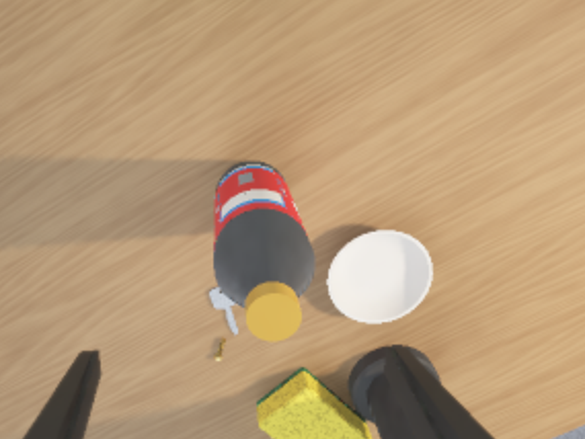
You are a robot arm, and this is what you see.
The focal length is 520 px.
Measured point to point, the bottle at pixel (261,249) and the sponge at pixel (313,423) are 28.9 cm apart.
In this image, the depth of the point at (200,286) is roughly 49.5 cm.
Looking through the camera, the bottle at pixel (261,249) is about 31.1 cm away.
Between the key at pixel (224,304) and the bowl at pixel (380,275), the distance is 15.1 cm.
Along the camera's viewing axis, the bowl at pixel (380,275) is 51.2 cm out.
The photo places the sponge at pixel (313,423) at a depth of 52.8 cm.
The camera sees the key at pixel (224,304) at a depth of 50.2 cm.
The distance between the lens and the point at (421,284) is 50.7 cm.
